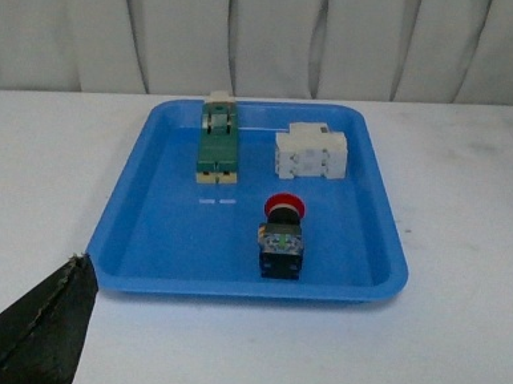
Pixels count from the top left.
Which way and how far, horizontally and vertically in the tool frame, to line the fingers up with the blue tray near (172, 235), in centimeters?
Left: 8.5 cm / down: 25.2 cm

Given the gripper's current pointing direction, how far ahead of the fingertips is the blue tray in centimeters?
About 31.9 cm

